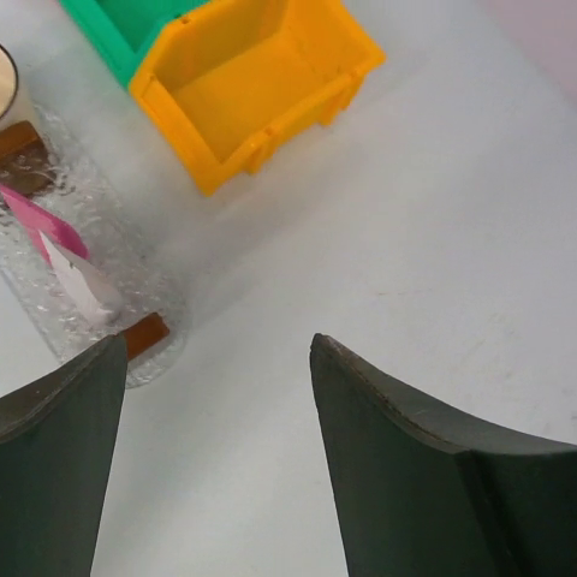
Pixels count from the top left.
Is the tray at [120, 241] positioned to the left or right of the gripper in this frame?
left

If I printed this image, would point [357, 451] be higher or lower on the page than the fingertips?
lower

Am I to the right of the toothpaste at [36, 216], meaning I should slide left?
yep

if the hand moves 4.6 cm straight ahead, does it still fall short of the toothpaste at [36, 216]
yep

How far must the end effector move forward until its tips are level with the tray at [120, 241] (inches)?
8.2

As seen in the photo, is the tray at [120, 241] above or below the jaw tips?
above

